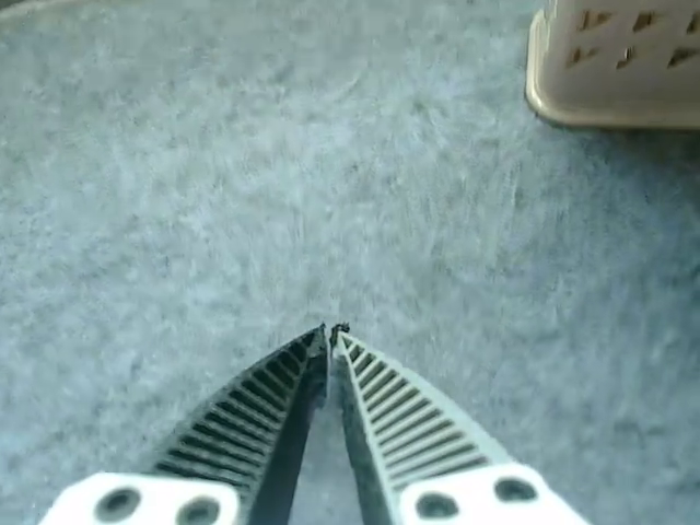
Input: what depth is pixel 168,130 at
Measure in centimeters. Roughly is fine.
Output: About 23 cm.
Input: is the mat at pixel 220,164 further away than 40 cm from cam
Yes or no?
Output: No.
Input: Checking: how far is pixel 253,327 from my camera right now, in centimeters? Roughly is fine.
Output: About 18 cm.
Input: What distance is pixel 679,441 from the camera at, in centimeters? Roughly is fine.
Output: About 14 cm.
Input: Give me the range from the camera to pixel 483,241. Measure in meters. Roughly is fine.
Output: About 0.18 m.
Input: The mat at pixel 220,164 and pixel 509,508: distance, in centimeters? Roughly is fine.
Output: About 18 cm.
